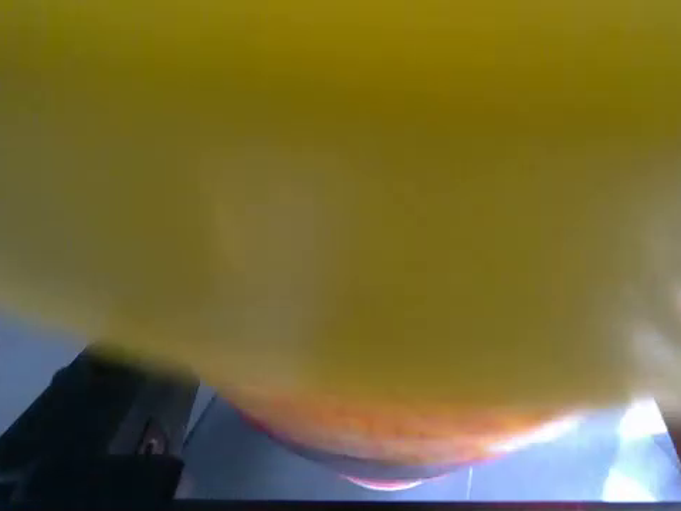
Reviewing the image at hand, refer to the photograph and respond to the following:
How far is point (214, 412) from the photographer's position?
196 millimetres

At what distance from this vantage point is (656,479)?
0.179 m

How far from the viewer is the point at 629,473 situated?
180 mm

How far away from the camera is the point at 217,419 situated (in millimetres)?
196

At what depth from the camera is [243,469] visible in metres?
0.188

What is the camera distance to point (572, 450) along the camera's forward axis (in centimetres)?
18.5

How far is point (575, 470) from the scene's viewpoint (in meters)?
0.182
